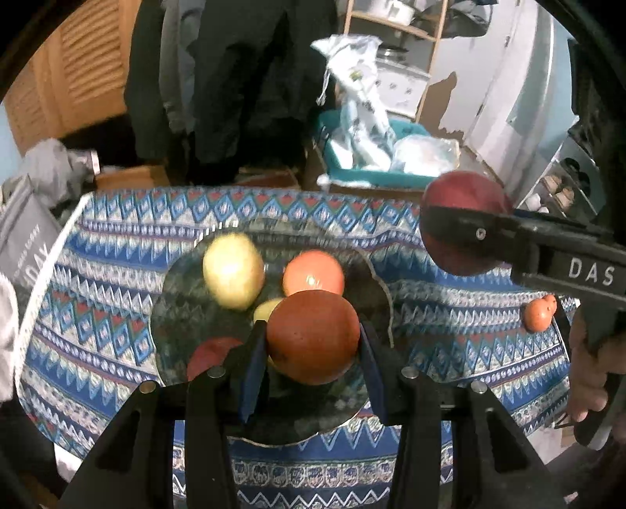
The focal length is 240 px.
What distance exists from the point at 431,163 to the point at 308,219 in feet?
1.34

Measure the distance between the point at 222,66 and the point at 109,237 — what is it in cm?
35.0

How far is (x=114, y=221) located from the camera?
0.946 ft

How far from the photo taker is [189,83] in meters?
0.33

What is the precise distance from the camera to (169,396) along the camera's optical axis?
6.4cm

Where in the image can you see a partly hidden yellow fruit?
[265, 309]

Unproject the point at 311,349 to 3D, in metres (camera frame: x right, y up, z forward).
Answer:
(0.000, -0.036, 0.096)

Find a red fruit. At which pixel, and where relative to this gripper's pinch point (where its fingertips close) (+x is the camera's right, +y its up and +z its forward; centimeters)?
[207,354], offset (-8.4, -3.8, 4.0)

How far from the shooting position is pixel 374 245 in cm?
32.1

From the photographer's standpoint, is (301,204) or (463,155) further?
(463,155)

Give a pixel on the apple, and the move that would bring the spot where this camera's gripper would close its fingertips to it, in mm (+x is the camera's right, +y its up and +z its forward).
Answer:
(463, 190), offset (87, 76, -18)

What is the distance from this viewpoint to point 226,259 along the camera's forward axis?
22.7 centimetres

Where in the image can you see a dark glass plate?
(175, 313)

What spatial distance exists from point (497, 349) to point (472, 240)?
0.30 metres

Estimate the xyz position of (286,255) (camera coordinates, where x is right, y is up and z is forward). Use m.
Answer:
(-0.031, 0.011, 0.297)

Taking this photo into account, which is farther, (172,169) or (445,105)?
(445,105)

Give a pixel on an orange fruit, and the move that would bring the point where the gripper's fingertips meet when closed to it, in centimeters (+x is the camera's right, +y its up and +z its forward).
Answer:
(313,272), offset (0.2, 2.6, 10.9)

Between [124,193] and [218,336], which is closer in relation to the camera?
[218,336]

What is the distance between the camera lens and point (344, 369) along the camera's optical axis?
0.333 feet

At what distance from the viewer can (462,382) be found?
0.22 meters

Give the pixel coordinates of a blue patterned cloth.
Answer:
[117, 243]

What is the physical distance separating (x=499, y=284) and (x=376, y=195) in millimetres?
321

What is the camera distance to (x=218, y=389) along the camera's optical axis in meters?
0.07
